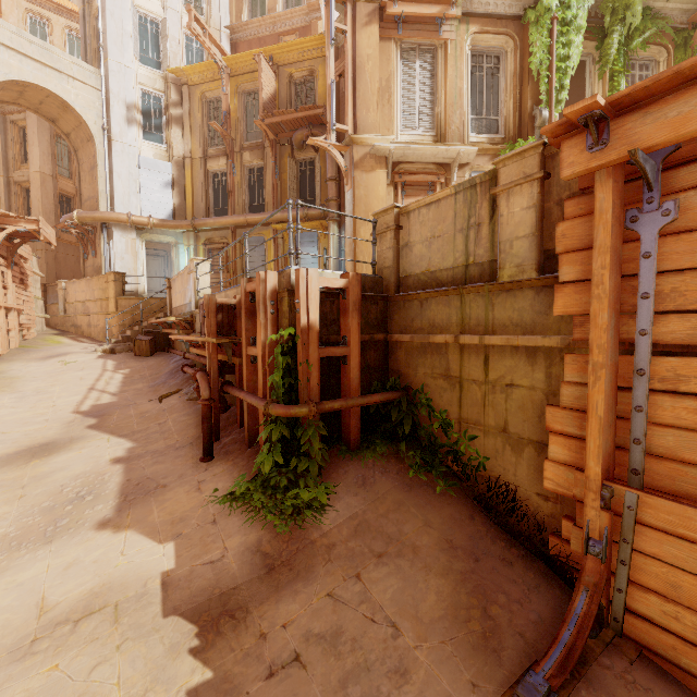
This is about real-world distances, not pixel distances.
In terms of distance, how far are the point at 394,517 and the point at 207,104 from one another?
2312 cm

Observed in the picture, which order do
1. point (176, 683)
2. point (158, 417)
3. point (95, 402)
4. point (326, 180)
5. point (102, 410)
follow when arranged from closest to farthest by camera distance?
point (176, 683) < point (158, 417) < point (102, 410) < point (95, 402) < point (326, 180)

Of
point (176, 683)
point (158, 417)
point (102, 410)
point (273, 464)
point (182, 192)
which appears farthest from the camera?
point (182, 192)

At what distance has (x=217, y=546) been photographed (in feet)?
13.0

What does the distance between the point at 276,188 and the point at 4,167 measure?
19.4 meters

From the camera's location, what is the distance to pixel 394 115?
10.6 m

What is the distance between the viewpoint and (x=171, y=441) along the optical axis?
641cm

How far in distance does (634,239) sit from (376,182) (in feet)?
27.5

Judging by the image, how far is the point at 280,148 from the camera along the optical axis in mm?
17984

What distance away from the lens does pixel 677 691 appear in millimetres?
2680

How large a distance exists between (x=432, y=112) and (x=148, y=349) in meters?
12.5

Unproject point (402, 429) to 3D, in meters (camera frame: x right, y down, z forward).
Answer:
(0.84, 1.26, 5.42)

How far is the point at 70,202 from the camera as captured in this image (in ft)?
80.4

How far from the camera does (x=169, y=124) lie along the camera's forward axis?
62.1ft

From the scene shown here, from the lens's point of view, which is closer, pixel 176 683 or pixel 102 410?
pixel 176 683

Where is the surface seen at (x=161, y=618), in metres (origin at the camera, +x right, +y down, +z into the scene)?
(-1.71, 2.46, 3.18)

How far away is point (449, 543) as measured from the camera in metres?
3.94

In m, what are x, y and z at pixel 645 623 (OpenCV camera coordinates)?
(2.50, 2.32, 2.94)

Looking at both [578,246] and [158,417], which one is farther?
[158,417]

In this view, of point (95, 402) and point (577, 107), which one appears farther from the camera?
point (95, 402)

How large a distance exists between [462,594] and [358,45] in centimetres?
1313

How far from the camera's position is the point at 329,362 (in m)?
5.41

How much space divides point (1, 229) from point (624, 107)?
60.0 feet
